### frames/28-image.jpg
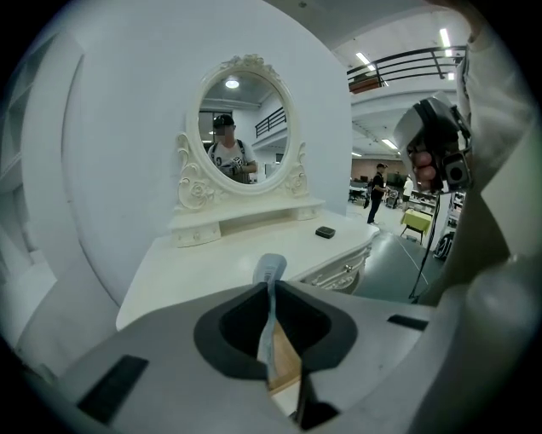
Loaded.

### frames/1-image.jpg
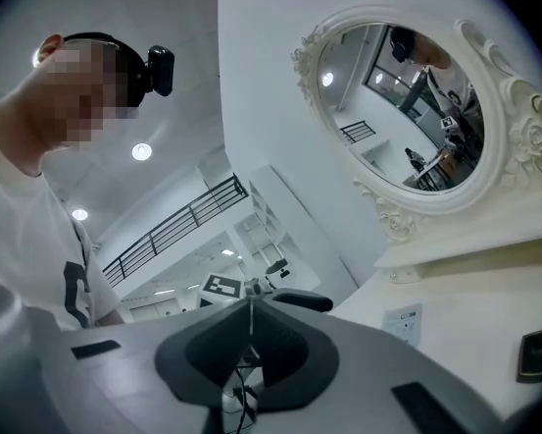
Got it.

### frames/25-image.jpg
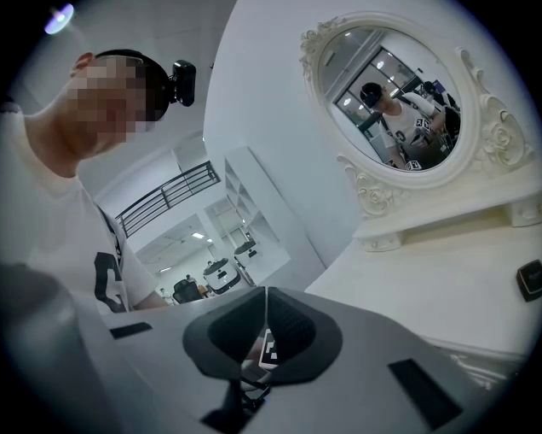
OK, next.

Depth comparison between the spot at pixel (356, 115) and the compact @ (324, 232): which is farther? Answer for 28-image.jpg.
spot at pixel (356, 115)
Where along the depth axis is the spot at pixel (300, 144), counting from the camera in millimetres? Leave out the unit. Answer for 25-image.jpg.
684
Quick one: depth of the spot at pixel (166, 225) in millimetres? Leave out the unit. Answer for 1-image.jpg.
3498
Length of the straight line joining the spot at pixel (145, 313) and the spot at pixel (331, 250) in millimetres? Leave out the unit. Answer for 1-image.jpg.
6947
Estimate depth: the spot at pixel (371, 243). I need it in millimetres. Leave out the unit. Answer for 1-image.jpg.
718
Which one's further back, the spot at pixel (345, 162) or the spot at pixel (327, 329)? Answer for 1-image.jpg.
spot at pixel (345, 162)
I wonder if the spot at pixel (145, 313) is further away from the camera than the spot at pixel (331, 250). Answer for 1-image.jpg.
Yes
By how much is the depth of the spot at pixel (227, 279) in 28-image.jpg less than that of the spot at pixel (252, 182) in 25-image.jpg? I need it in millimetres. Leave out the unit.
840
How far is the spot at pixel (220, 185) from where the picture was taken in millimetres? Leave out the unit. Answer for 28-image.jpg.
521
